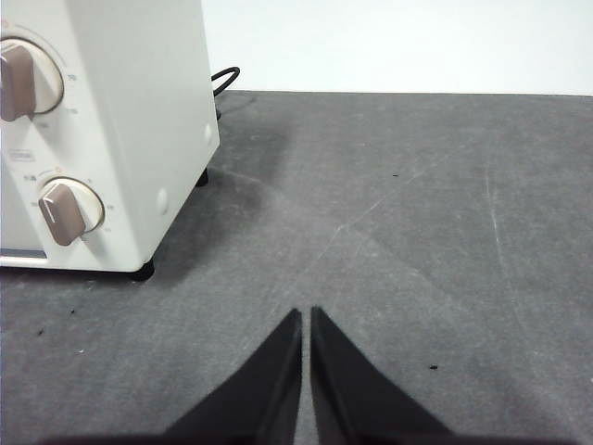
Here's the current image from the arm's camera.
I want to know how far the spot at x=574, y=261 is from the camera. 32.4 centimeters
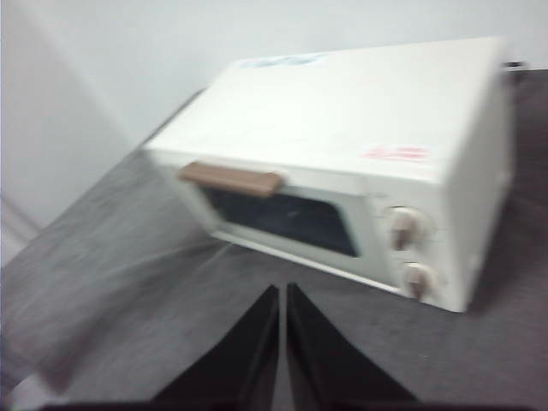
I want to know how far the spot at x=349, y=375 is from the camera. 7.3 centimeters
